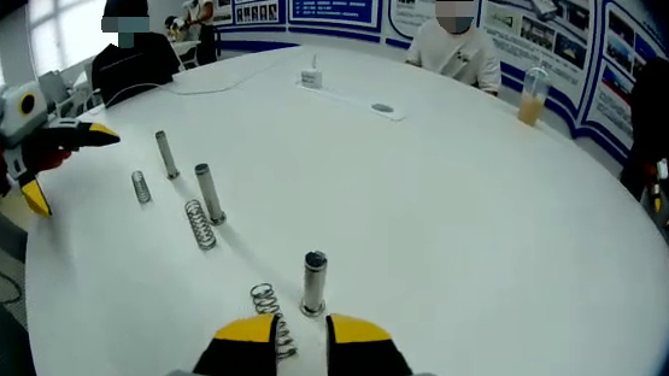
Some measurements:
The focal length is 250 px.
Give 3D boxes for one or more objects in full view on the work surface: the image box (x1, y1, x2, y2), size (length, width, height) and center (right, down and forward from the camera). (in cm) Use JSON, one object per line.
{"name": "metal cylindrical pin", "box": [300, 251, 328, 317], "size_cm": [1.3, 1.1, 5.9], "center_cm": [-1.0, 5.9, 13.6]}

